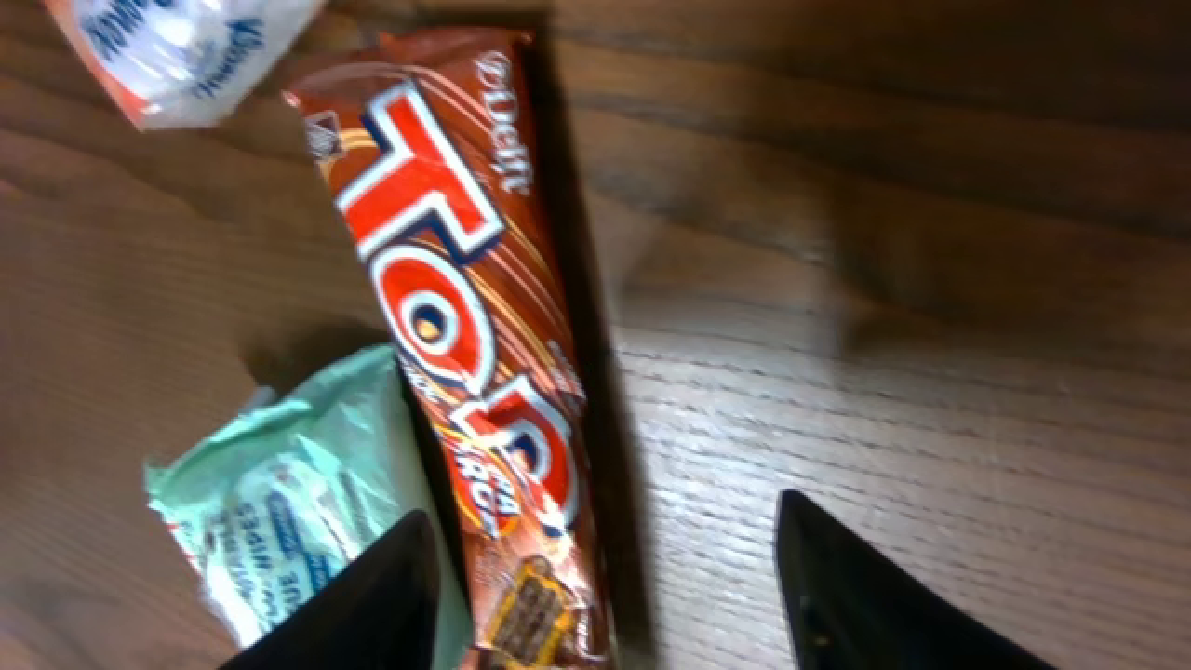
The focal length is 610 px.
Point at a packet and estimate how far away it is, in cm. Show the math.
Pixel: (287, 492)
Endpoints: (195, 570), (433, 501)
Span in pixels = √((433 − 195)² + (570 − 501)²) = 248 px
Physical span ≈ 5.8 cm
Depth = focal length × physical span ÷ span in pixels = 610 × 5.8 ÷ 248 = 14.3 cm
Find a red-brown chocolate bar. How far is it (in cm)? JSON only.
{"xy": [415, 103], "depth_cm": 11.0}
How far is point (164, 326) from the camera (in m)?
0.20
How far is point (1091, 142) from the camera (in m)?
0.09
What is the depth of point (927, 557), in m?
0.12
